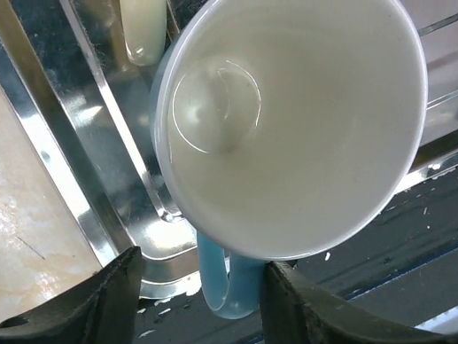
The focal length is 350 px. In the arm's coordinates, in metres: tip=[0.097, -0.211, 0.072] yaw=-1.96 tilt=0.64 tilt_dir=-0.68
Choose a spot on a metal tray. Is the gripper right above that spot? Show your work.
Metal tray: at (55, 55)
Going straight down, the gripper lands at: (199, 258)
Error right in the picture ≈ -0.060 m
Error up in the picture ≈ 0.089 m
Picture right, in the arm's axes = (cos(yaw), sin(yaw)) = (cos(-1.96), sin(-1.96)) = (-0.379, -0.925)
Picture up, in the arm's axes = (-sin(yaw), cos(yaw)) = (0.925, -0.379)
Move = error right × picture right + error up × picture up = -0.060 × (-0.379, -0.925) + 0.089 × (0.925, -0.379) = (0.105, 0.022) m
Goal = tip + move = (0.097, -0.211) + (0.105, 0.022) = (0.202, -0.189) m
Distance to move = √(0.105² + 0.022²) = 0.107 m
Lined up (within 0.02 m)? 0.107 ≥ 0.02, so no
